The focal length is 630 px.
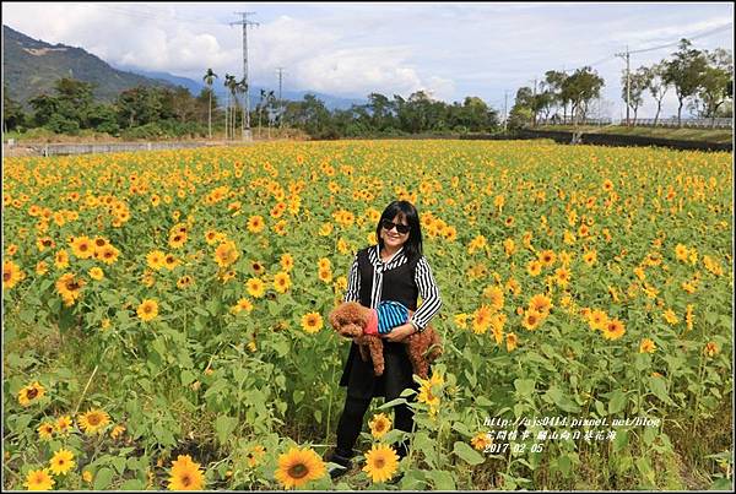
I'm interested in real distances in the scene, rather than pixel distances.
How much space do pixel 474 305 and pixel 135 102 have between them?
5575 cm

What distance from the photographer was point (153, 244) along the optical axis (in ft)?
19.2

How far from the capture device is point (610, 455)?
2934 mm

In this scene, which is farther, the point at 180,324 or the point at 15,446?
the point at 180,324

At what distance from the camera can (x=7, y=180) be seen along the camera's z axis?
877 cm

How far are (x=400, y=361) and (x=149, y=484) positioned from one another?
4.02 ft

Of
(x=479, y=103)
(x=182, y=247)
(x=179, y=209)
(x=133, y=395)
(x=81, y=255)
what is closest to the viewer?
(x=133, y=395)

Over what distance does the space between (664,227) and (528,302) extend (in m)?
3.54

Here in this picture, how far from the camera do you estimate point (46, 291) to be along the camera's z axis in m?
4.52

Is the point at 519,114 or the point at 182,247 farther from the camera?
the point at 519,114

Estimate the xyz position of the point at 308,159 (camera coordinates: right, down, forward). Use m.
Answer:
(-1.48, -2.17, 15.61)

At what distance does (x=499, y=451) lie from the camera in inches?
113

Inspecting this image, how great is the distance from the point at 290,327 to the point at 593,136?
35.2m

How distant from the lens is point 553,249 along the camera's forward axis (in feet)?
19.1

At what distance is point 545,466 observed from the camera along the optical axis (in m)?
2.95

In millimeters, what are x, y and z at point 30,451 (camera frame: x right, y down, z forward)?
(-1379, 836, 2557)

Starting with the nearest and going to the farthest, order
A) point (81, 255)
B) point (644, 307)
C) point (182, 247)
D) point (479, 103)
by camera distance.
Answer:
1. point (644, 307)
2. point (81, 255)
3. point (182, 247)
4. point (479, 103)

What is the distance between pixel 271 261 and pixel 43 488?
9.76ft

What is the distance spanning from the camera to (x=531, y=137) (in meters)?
45.0

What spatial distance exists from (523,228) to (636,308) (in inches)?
123

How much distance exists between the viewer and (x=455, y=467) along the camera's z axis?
2596mm

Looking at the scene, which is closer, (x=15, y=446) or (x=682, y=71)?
(x=15, y=446)

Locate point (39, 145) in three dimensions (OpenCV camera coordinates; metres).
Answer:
(-19.10, -5.93, 36.47)
